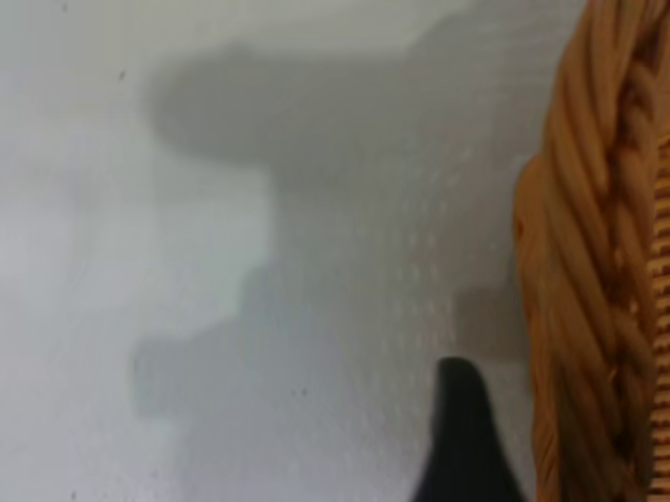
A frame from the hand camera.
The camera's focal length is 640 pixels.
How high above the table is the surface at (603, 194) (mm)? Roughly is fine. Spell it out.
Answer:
ninety-five millimetres
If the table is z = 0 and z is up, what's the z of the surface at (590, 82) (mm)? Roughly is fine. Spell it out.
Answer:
ninety-two millimetres
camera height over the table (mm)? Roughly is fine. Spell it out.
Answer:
one hundred eighty-six millimetres
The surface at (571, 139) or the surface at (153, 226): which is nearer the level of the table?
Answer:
the surface at (153, 226)
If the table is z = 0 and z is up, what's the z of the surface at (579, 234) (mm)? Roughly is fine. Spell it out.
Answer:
ninety-four millimetres
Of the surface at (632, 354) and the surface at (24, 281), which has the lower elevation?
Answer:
the surface at (24, 281)
